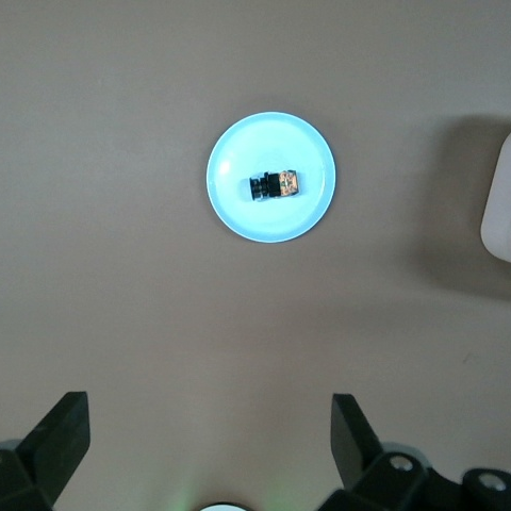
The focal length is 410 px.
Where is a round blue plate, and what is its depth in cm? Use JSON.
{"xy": [272, 143], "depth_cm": 59.7}
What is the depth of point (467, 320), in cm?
62.7
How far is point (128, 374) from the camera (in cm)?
67.7
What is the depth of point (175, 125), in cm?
61.0
